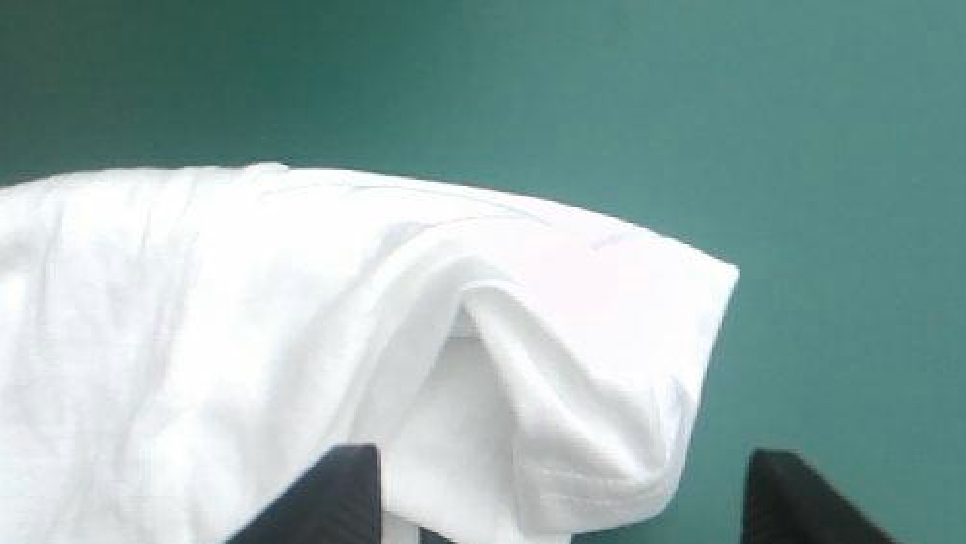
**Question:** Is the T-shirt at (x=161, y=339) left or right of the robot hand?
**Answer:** Left.

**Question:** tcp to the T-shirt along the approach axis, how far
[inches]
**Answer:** 4.3 inches.

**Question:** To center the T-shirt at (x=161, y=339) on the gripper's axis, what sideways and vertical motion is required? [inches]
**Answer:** Left: 3.8 inches and down: 1.0 inches.

